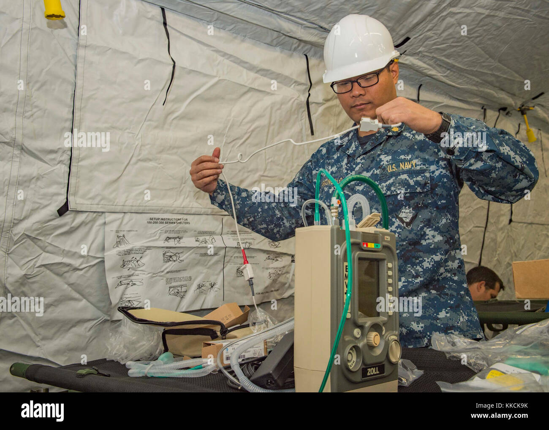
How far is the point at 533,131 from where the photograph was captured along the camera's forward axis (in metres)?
3.08

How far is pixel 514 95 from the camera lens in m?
2.76

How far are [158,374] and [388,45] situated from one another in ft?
4.15

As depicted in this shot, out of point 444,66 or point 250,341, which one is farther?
point 444,66

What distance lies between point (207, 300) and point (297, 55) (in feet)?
4.19

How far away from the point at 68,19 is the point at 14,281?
906mm

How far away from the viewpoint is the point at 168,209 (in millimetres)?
1585

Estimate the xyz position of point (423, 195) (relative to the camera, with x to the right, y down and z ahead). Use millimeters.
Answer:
(488, -63, 1323)

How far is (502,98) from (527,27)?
2.59ft

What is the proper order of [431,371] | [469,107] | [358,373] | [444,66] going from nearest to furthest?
[358,373]
[431,371]
[444,66]
[469,107]

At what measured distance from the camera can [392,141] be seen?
1.43 metres

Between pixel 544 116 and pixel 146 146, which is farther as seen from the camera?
pixel 544 116

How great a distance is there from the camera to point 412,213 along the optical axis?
1324 mm

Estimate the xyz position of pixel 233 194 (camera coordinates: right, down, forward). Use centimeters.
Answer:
(-16, -8, 157)

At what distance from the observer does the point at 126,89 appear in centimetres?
152

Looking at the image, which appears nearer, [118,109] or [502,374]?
[502,374]

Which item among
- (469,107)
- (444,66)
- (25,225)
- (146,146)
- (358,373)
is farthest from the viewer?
(469,107)

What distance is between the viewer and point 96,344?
141cm

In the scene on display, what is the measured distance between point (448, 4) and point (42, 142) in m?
1.74

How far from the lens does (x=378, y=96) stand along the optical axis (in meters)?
1.42

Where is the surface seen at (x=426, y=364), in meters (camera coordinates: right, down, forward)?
(0.35, 0.34, 0.93)

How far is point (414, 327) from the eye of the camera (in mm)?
1226

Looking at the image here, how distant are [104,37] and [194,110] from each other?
41cm
